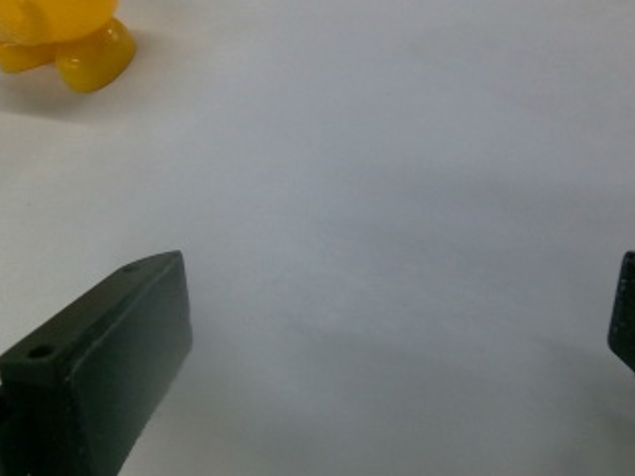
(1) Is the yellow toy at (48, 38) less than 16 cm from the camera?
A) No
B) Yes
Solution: A) No
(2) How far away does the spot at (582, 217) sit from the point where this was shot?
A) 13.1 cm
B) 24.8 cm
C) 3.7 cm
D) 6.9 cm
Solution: A) 13.1 cm
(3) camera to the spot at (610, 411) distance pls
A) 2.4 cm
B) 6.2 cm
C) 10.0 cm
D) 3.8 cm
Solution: C) 10.0 cm
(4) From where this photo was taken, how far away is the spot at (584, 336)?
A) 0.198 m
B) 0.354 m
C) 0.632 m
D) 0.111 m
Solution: D) 0.111 m
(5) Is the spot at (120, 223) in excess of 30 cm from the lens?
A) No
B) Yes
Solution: A) No
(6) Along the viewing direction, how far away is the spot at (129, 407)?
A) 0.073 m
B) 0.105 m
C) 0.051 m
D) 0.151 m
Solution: A) 0.073 m
